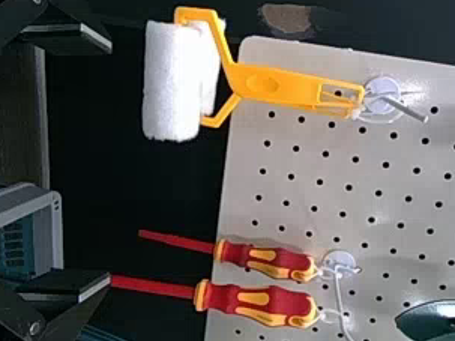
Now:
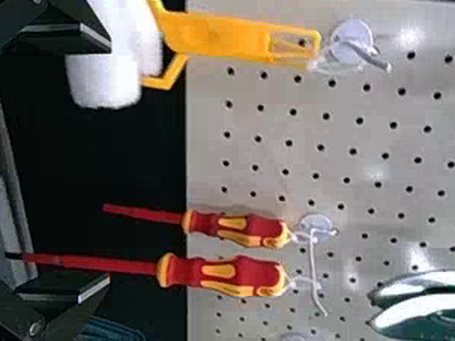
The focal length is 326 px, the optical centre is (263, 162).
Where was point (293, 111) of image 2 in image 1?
[326, 153]
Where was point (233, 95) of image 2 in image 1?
[272, 135]
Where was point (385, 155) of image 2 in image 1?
[408, 198]
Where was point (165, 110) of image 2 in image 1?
[205, 145]
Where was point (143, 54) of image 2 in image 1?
[203, 97]
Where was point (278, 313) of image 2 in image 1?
out of view
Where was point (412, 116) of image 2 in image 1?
[434, 163]
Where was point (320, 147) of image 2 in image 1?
[348, 188]
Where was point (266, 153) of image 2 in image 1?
[297, 191]
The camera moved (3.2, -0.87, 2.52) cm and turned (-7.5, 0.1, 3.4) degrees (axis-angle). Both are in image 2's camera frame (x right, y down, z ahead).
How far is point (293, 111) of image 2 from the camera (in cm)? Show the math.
In image 1: (326, 153)
Lens distortion: small
Corrected for the turn = (326, 153) rotated by (7.5, -0.1, -3.4) degrees = (324, 106)
Shift in x = 324 - 293 = 31 px
Pixels from centre = 324 - 263 = 61 px
Depth = (focal length · move right - pixels from centre · move ahead) / shift = (326 · 3.2 - 61 · 2.52) / 31 = (1043.2 - 153.72) / 31 = 889.48 / 31 = 28.7 cm
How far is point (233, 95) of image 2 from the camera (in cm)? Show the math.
In image 1: (272, 135)
Lens distortion: small
Corrected for the turn = (272, 135) rotated by (7.5, -0.1, -3.4) degrees = (269, 91)
Shift in x = 269 - 233 = 36 px
Pixels from centre = 269 - 263 = 6 px
Depth = (focal length · move right - pixels from centre · move ahead) / shift = (326 · 3.2 - 6 · 2.52) / 36 = (1043.2 - 15.12) / 36 = 1028.08 / 36 = 28.6 cm
